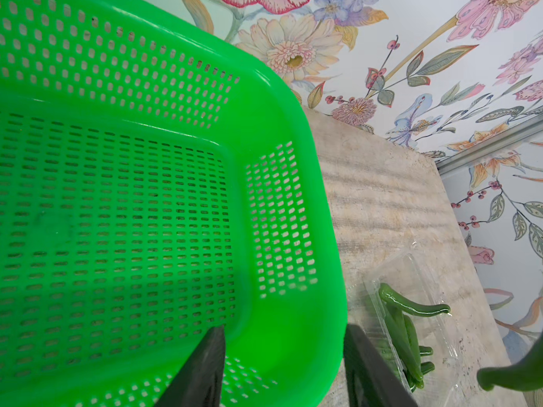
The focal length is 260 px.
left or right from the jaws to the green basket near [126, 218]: left
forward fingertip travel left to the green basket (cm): 12.1
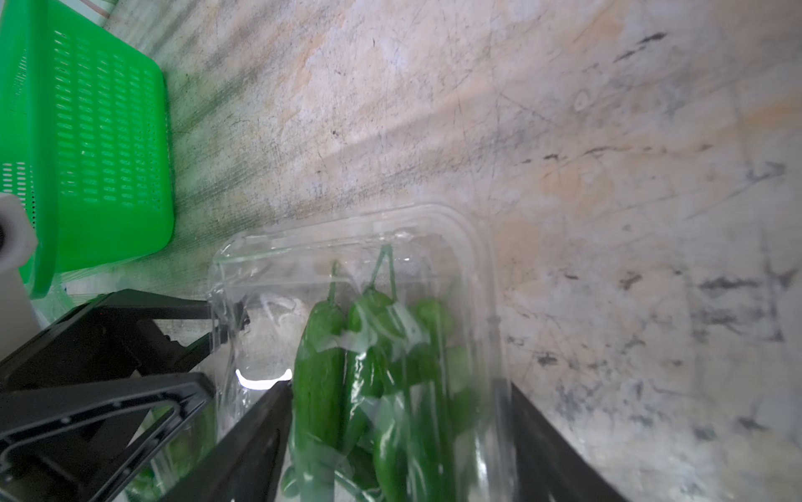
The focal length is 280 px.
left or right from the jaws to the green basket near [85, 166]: left
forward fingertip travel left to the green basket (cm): 16.8
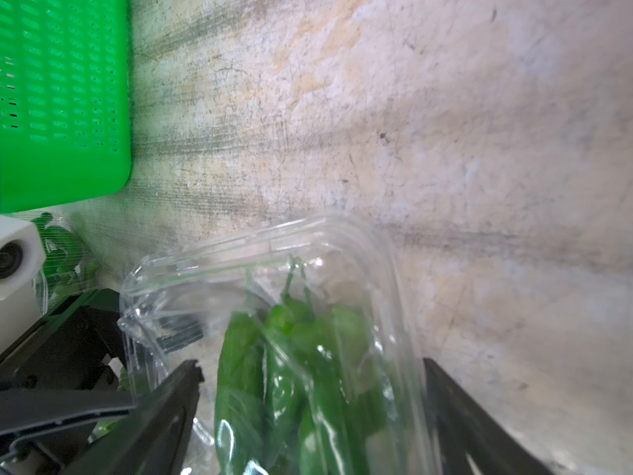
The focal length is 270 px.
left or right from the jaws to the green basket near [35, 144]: left
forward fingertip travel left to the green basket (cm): 11.4
